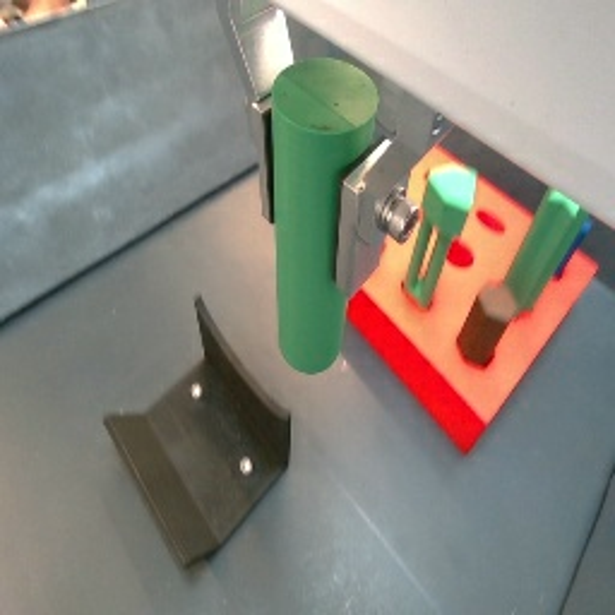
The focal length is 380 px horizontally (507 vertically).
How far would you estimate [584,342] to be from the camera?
0.425 metres

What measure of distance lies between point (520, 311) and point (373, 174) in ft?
1.043

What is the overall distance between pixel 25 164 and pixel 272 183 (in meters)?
0.407

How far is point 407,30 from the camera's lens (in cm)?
7.0

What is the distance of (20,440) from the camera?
337 mm

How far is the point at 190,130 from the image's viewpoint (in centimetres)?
50.5

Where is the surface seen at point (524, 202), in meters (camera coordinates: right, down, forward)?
(0.307, -0.107, 0.508)

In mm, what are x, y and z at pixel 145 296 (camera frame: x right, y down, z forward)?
(-178, -9, 427)

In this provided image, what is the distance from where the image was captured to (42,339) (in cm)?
39.2

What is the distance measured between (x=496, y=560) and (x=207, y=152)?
0.478 m

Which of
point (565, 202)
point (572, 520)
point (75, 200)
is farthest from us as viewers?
point (75, 200)

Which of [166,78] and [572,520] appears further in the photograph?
[166,78]

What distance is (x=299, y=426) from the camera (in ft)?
1.174

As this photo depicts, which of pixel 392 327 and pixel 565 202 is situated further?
pixel 392 327

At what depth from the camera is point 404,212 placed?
0.369 feet

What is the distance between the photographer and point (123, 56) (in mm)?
466

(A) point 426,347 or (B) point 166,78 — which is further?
(B) point 166,78

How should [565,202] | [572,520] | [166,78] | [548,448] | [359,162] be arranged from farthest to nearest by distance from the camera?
[166,78], [548,448], [572,520], [565,202], [359,162]

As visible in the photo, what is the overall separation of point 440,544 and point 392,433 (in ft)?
0.263

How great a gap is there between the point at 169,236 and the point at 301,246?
380 millimetres

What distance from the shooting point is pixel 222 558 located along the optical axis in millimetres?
298

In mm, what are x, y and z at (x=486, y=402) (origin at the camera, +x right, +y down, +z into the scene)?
(161, 62, 323)

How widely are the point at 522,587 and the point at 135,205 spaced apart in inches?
19.49
